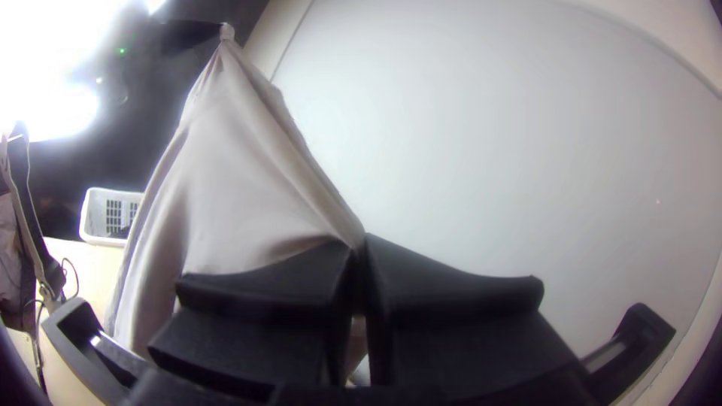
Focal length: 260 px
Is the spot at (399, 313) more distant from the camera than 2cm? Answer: yes
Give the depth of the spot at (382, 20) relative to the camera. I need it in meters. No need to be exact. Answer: 0.78m
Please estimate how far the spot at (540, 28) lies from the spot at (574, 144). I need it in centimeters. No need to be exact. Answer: 32cm
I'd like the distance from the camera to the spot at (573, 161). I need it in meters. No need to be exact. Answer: 0.43m
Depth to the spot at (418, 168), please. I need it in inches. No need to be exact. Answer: 25in
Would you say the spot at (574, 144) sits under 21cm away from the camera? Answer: no
